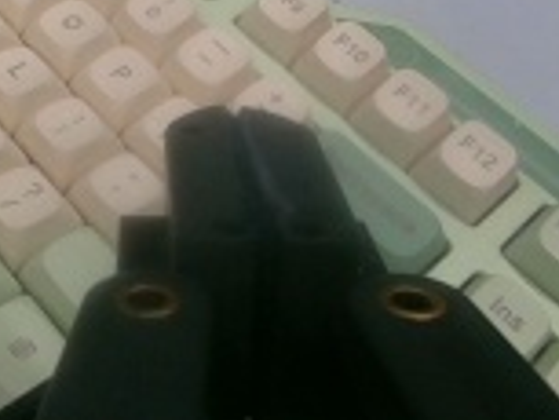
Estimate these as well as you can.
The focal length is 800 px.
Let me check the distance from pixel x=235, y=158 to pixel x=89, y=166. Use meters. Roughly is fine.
0.08 meters
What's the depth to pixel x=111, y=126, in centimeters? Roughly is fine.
17 centimeters
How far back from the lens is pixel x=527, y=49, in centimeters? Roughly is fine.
27 centimeters
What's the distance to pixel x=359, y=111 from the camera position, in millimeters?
187 millimeters
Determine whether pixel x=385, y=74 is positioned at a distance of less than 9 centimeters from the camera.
No
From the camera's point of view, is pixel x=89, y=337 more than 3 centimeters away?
Yes
